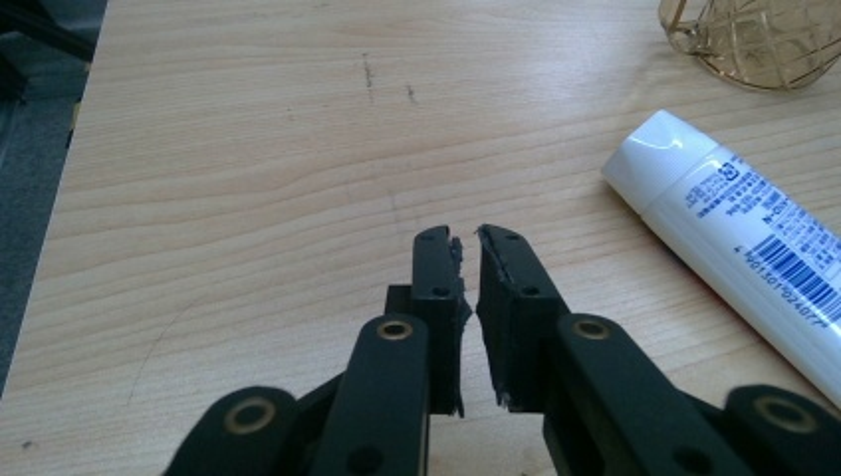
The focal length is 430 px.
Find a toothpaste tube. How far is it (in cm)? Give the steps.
Location: (744, 246)
Edges: (717, 290), (798, 206)
Size in pixels = √((798 − 717)² + (290 − 206)²) = 117 px
Physical size ≈ 3.9 cm
Distance from the camera = focal length × physical size / size in pixels = 430 × 3.9 / 117 = 14.3 cm
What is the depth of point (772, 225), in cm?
14.7
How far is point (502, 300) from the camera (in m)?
0.082
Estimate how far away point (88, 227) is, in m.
0.185
